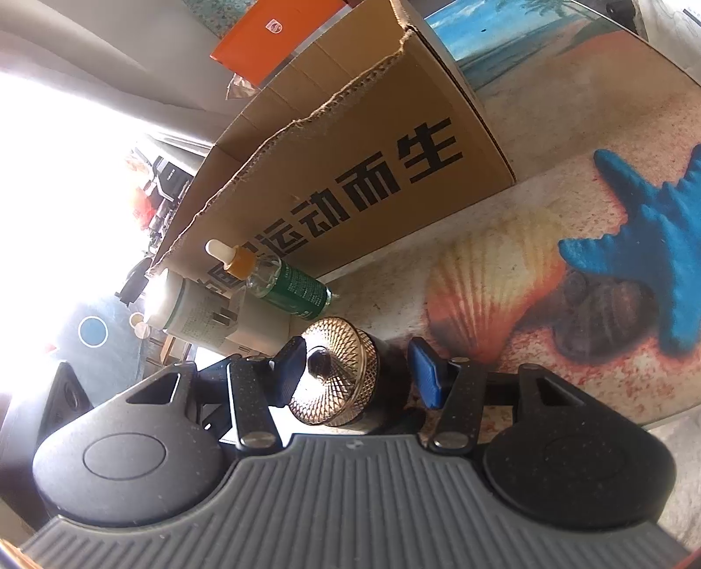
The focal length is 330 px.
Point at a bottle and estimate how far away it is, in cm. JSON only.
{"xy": [271, 279], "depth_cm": 22.4}
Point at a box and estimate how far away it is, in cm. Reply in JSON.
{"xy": [366, 141], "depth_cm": 16.0}
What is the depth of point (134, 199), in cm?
179.7
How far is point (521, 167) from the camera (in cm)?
18.4
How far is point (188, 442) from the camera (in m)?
0.052
